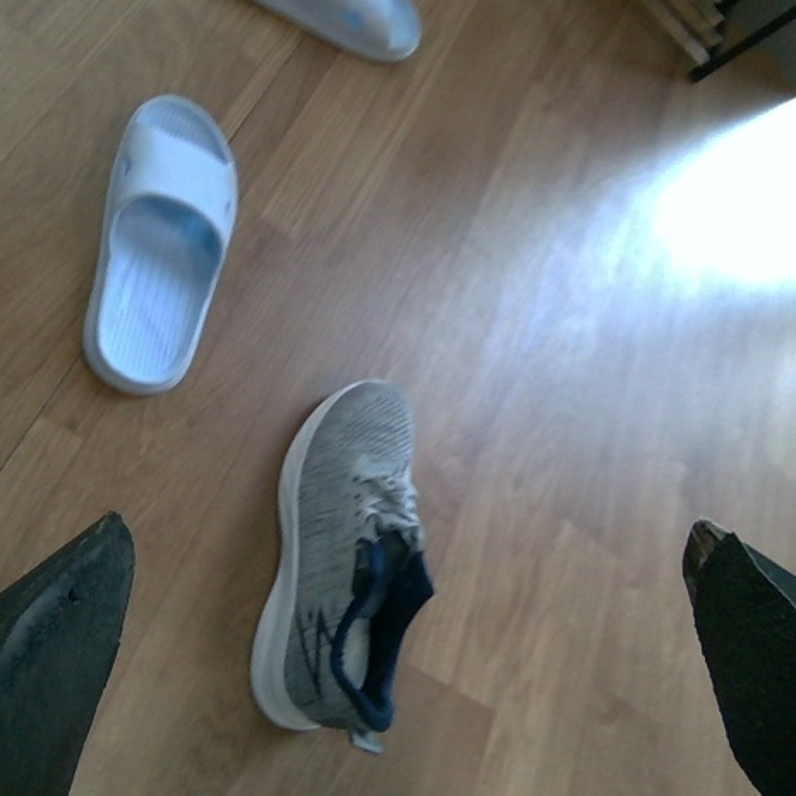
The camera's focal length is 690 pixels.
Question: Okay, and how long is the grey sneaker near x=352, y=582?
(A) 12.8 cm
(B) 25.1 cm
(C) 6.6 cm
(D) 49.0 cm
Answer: (B)

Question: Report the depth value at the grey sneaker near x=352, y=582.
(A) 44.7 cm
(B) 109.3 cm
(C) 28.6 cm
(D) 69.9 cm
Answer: (A)

